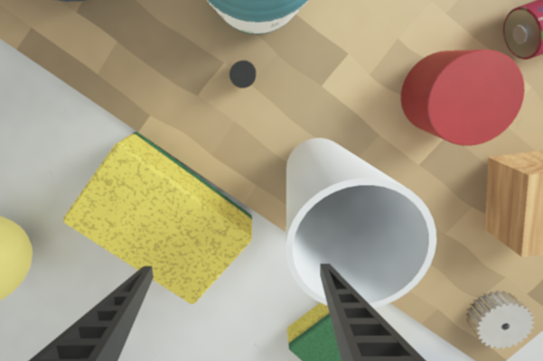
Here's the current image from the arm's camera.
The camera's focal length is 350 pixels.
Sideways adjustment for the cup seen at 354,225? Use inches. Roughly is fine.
right 3 inches
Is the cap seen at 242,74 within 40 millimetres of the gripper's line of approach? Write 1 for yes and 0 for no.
0
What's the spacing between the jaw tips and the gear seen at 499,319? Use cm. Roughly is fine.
about 27 centimetres
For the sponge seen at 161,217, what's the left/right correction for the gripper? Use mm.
left 57 millimetres
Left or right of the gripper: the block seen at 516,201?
right
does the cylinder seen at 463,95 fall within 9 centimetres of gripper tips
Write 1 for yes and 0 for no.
0
